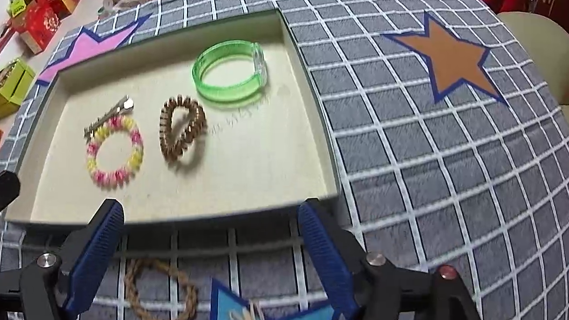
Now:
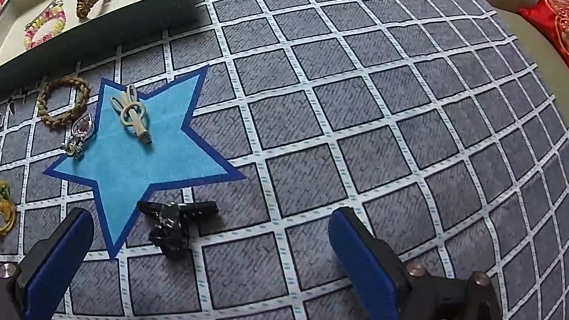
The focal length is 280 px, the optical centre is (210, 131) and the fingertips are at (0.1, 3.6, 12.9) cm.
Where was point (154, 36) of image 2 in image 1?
[279, 230]
